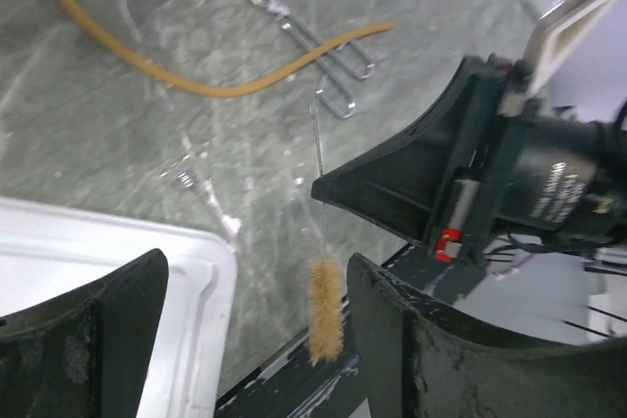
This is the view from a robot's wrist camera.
Operator: For alignment with the bristle brush at column 325, row 286, what lateral step should the arm take?
Robot: 4.6 cm right
Operator: What's the lateral misalignment of the tan rubber hose at column 238, row 91 relative to the jaws?
Robot: 2.4 cm left
Operator: How far must I push the gripper forward so the fingertips line up with the tan rubber hose at column 238, row 91?
Robot: about 19.4 cm
